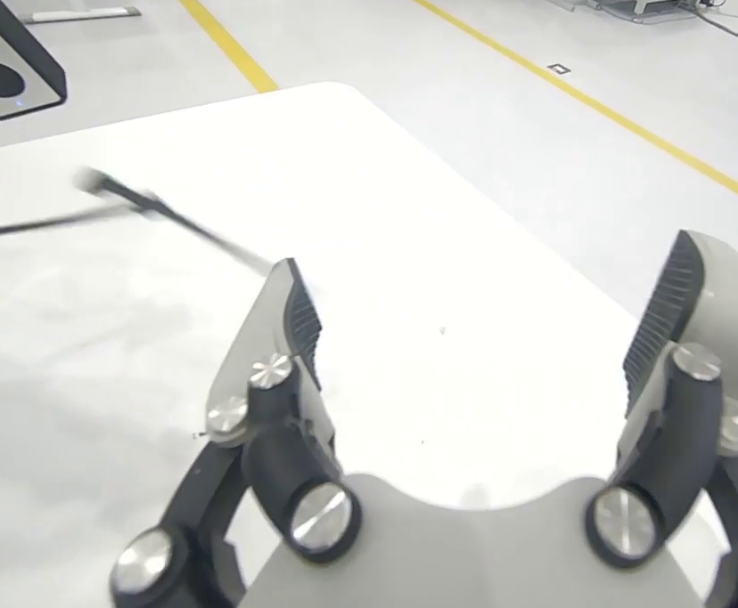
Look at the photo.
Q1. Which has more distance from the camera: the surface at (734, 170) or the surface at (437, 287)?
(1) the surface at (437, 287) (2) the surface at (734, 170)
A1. (2)

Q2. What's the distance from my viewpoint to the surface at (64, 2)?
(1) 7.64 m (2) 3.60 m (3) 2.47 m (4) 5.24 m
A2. (3)

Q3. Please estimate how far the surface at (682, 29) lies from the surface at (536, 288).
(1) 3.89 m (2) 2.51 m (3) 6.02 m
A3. (1)

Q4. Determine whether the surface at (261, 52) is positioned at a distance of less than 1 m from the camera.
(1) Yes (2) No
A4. (2)

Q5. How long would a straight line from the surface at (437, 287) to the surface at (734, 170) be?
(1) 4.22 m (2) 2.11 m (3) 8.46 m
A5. (2)

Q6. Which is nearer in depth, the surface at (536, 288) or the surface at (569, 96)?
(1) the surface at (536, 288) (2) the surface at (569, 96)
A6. (1)

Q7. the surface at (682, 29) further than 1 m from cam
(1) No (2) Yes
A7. (2)

